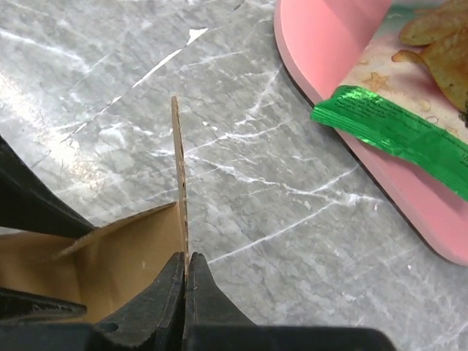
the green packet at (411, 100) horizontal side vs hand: Right.
